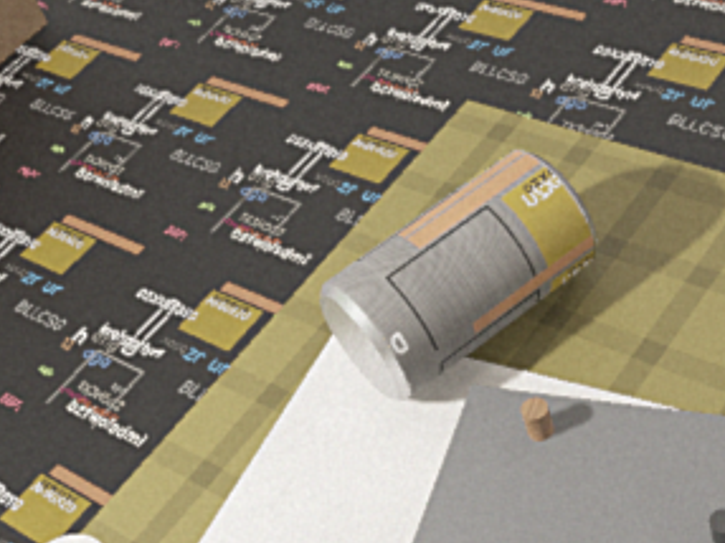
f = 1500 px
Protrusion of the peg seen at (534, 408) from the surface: 1.6 centimetres
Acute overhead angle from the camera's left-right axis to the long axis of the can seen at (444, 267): 35 deg
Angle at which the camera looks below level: 44 deg
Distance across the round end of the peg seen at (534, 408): 1.2 centimetres
